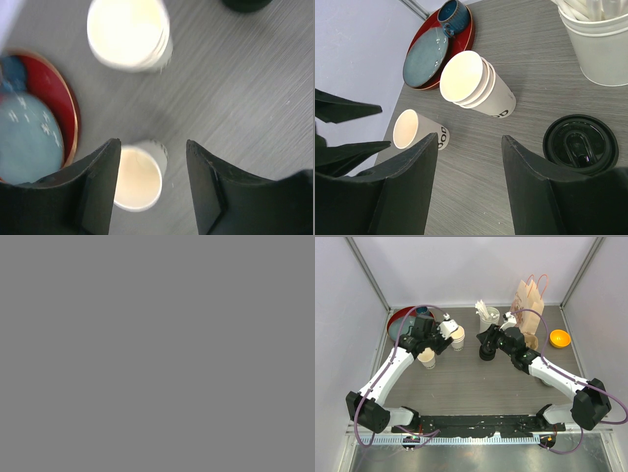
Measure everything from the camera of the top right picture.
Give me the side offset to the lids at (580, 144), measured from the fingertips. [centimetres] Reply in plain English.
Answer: The lateral offset of the lids at (580, 144) from the gripper fingertips is 14.2 cm to the right.
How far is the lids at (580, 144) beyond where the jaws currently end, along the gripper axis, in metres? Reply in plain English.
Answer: Looking down the gripper's axis, the fingertips are behind the lids at (580, 144) by 0.049 m.
